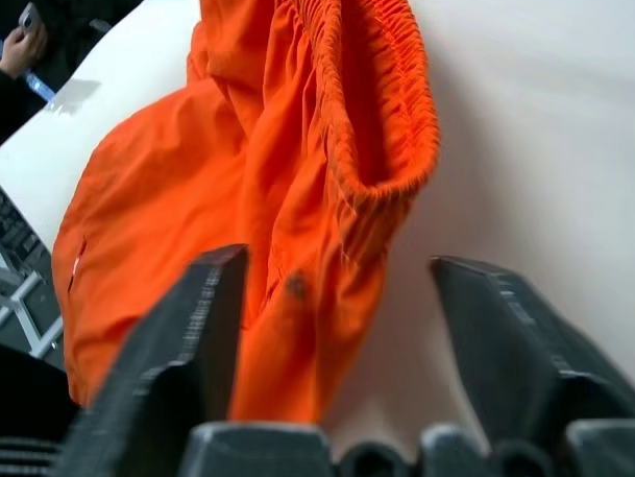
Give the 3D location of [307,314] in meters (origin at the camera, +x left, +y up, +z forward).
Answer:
(0.003, -0.023, 0.126)

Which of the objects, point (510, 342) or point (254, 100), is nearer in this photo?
point (510, 342)

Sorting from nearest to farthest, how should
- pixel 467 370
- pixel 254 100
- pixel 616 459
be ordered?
pixel 616 459, pixel 467 370, pixel 254 100

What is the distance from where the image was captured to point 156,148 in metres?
0.278

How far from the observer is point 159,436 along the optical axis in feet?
0.208

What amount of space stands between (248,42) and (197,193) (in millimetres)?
92

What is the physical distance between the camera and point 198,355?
6.4 centimetres

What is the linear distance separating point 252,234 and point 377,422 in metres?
0.096

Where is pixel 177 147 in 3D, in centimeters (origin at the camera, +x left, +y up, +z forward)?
(9.3, 6.1, 27.2)

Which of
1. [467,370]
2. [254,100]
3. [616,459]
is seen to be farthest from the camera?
[254,100]

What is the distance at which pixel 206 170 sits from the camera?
0.263 meters

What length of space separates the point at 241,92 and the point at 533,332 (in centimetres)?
21.5

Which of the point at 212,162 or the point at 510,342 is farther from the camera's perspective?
the point at 212,162

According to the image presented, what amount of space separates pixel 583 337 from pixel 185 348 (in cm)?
6.3

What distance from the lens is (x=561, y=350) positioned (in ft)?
0.209

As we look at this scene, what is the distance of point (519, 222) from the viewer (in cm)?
15.1

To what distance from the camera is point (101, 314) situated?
23.5cm

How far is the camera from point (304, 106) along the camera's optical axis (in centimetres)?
17.6

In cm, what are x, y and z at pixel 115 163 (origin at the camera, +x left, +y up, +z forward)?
(14.9, 5.6, 30.0)

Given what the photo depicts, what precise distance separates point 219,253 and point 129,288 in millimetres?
172

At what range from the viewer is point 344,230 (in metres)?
0.095

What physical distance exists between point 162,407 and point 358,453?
0.031m

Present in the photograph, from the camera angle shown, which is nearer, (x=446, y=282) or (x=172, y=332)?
(x=172, y=332)
